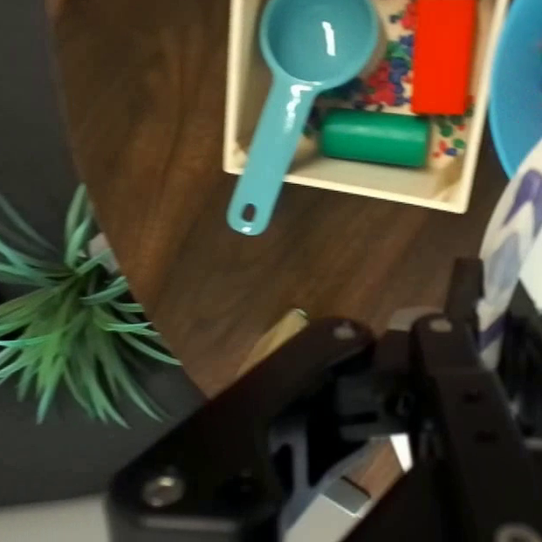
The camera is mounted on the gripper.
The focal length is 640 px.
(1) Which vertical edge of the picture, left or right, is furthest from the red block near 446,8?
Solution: left
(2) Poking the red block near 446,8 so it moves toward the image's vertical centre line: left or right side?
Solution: right
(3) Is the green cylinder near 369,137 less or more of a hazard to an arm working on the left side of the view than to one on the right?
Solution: less
